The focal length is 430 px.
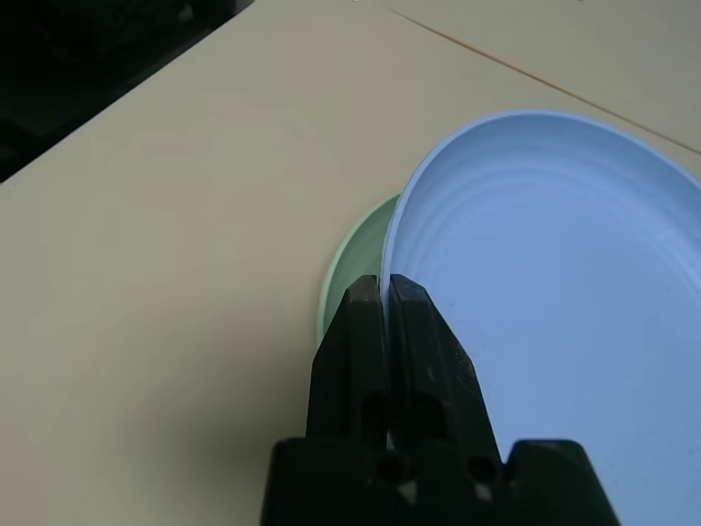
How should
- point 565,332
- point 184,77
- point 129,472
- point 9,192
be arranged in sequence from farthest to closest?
point 184,77, point 9,192, point 565,332, point 129,472

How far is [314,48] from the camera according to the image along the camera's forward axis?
31.6 centimetres

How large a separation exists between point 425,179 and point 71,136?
19.3 cm

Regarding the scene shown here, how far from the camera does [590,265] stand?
182 mm

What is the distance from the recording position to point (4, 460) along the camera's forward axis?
142 mm

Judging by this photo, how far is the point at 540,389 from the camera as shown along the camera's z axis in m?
0.161

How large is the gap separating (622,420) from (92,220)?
24.2cm

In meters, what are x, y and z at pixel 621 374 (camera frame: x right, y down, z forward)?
(0.108, 0.045, 0.170)

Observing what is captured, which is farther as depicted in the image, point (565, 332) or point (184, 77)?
point (184, 77)

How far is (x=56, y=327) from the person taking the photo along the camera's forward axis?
0.169 meters

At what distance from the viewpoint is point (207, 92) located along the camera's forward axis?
0.266m

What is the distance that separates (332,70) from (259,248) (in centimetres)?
16.4

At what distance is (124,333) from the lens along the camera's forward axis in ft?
0.568

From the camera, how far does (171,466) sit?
150 millimetres

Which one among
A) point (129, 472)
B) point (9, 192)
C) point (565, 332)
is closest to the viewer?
point (129, 472)

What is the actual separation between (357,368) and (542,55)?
1.311 ft

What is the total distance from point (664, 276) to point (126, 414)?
228 millimetres

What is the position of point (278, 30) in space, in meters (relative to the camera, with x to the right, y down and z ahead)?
(-0.054, -0.173, 0.321)

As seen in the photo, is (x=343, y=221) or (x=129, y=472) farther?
(x=343, y=221)

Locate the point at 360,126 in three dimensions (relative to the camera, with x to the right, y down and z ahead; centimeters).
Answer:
(0.6, -8.6, 27.5)

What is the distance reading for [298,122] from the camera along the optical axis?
0.267 metres

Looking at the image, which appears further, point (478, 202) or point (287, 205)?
point (287, 205)

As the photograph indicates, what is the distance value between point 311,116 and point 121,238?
0.137 metres
